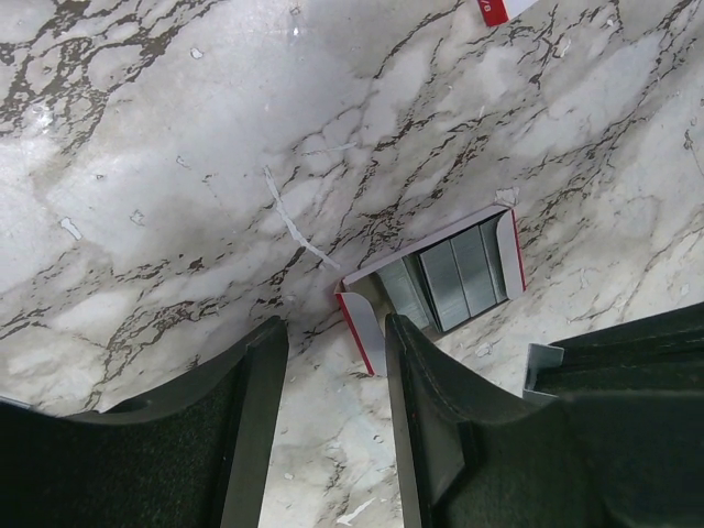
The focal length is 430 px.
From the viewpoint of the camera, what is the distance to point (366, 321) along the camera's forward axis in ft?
0.511

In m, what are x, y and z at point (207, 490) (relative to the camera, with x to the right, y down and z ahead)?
(-0.024, 0.035, 0.069)

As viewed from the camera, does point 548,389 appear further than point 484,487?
Yes

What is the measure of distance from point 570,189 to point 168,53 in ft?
0.508

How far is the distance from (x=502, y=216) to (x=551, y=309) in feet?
0.222

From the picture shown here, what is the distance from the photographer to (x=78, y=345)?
0.130 meters

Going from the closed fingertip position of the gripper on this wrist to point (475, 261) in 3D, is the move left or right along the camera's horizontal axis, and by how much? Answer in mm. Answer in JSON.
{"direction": "right", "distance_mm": 52}

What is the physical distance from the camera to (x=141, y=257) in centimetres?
12.8

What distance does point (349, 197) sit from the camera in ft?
0.474

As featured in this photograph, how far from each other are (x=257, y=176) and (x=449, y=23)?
0.078 metres

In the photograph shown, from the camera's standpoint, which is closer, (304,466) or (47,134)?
(47,134)

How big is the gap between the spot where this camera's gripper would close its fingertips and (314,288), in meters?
0.014

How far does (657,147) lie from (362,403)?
169 millimetres

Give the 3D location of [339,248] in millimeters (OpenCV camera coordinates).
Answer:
(-6, -8, 150)

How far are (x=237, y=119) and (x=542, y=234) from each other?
130 millimetres

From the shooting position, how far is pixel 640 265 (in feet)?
0.692

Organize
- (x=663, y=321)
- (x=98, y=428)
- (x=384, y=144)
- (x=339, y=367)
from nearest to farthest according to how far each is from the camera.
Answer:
(x=98, y=428), (x=663, y=321), (x=384, y=144), (x=339, y=367)

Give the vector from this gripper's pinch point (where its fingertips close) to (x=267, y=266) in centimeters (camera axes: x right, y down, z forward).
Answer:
(-2.2, -1.9, -0.7)

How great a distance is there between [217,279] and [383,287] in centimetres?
5.7

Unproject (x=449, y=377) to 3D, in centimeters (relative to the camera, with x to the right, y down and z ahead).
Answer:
(1.9, 2.2, 8.8)

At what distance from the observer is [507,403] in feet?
0.238

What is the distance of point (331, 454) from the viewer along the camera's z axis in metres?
0.181

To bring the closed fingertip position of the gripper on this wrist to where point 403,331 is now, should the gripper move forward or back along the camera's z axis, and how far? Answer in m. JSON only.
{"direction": "back", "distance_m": 0.028}

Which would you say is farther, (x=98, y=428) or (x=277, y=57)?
(x=277, y=57)

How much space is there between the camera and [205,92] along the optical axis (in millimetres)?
119

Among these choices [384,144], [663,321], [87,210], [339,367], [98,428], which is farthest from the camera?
[339,367]

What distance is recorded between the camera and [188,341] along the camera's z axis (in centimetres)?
14.2
